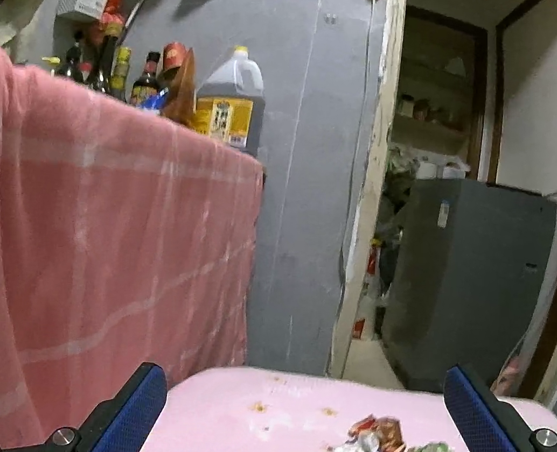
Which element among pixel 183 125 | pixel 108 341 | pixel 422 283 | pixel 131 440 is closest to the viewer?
pixel 131 440

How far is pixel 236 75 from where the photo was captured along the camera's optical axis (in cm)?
62.0

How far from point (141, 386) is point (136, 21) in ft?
3.038

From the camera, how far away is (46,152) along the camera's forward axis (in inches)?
4.53

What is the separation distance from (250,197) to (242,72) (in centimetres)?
28.8

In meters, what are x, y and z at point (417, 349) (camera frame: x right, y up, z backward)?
(0.521, -0.454, -1.096)

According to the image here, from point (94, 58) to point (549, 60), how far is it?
178.8cm

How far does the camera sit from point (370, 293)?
160.7cm

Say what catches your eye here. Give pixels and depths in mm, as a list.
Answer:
- pink floral table [246, 447]: 214 mm
- pink cloth [58, 242]: 133 mm
- oil jug [228, 103]: 610 mm

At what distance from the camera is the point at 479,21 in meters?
1.588

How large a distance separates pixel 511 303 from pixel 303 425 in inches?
45.41

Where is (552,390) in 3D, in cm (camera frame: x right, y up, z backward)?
(84.2, -47.6, -65.6)

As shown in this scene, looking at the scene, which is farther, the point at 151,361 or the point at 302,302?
the point at 302,302

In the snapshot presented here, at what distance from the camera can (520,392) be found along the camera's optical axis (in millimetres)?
786

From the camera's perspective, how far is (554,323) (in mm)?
727

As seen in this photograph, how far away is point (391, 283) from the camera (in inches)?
64.75

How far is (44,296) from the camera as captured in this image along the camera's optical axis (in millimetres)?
126

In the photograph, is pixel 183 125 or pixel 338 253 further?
pixel 338 253
